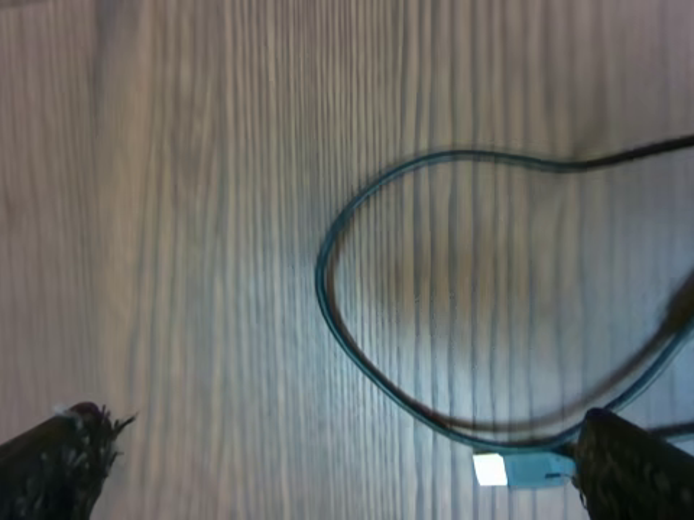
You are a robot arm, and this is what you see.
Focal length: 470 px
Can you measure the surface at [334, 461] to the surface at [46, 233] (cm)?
Roughly 20.3cm.
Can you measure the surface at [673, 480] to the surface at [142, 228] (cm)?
Roughly 24.7cm.
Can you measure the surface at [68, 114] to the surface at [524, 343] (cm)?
Roughly 26.7cm.
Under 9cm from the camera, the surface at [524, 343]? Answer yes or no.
no
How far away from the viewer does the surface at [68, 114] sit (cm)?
About 25.9cm.
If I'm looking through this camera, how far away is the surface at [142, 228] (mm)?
I'd say 252mm.
